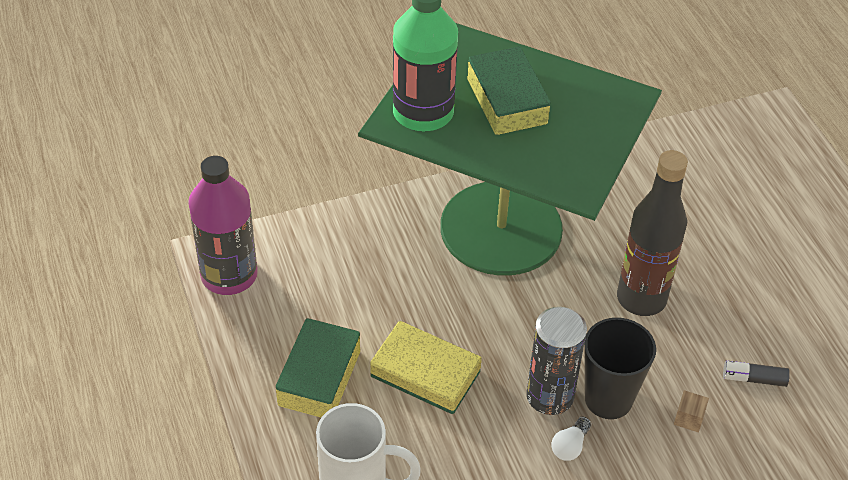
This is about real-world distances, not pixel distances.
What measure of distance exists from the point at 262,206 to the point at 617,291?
111.0cm

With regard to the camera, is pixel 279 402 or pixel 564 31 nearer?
pixel 279 402

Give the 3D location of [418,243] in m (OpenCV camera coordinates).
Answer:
(-0.007, 0.004, 1.673)

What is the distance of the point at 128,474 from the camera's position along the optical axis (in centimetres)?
221.4

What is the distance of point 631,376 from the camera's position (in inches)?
56.51

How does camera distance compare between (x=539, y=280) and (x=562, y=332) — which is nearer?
(x=562, y=332)

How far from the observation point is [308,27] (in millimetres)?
2922

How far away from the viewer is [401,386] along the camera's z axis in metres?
1.52

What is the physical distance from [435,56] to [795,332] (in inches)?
21.23

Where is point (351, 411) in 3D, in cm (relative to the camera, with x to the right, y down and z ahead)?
(-7.3, 17.3, 139.2)

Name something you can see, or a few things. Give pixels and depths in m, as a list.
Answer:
- sponge [318,368]: 1.505 m
- battery [756,373]: 1.536 m

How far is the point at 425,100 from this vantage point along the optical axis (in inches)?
58.15

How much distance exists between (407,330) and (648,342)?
27.1 cm

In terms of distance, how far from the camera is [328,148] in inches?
106.04

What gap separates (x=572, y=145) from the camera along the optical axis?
1.50 metres

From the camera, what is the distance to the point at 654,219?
1.50 metres

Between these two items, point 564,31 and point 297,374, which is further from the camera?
point 564,31

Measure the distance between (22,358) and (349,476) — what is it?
116.7 cm
